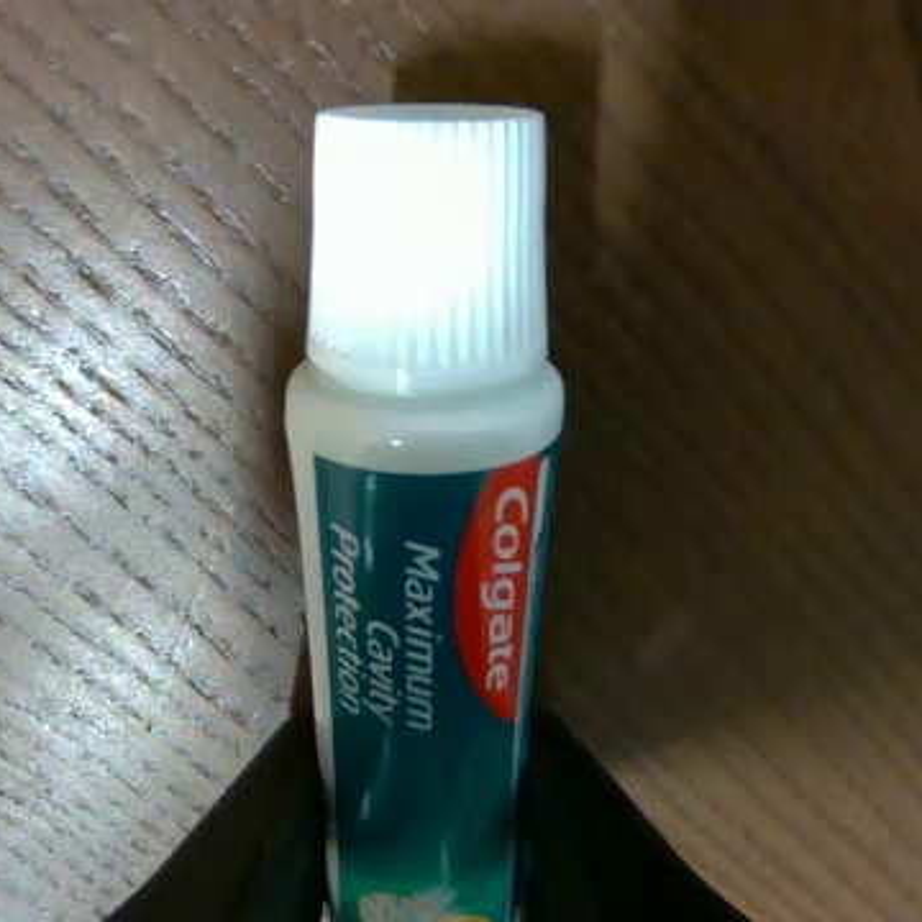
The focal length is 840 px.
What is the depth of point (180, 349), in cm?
7.9
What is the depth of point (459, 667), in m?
0.070
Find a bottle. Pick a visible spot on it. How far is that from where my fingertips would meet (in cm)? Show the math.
Where the fingertips would meet: pixel (397, 757), depth ≈ 9.5 cm
Bottle: pixel (423, 413), depth ≈ 6.4 cm
Forward = object depth - fingertip depth = 6.4 - 9.5 = -3.1 cm
Right of the fingertips ≈ 0.2 cm
Down from the fingertips ≈ -3.8 cm
Total distance = sqrt(forward^2 + right^2 + down^2) = sqrt((-3.1)^2 + 0.2^2 + (-3.8)^2) = 4.9 cm
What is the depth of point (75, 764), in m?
0.098
